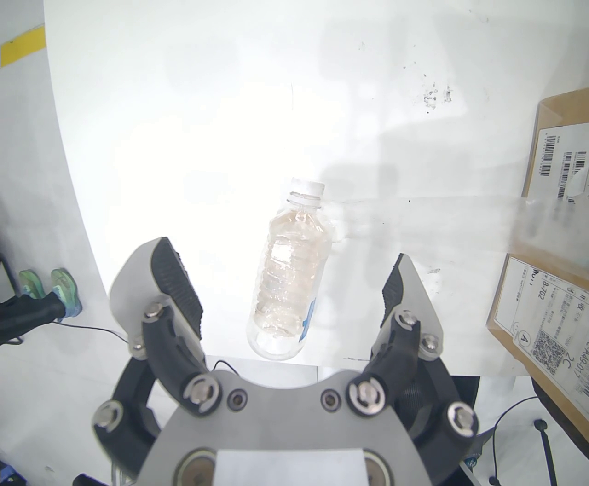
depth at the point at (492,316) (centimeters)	23.7
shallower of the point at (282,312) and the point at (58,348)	point at (282,312)
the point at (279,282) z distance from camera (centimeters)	20.1
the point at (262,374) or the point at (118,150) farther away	point at (262,374)
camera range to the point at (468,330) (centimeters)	25.0
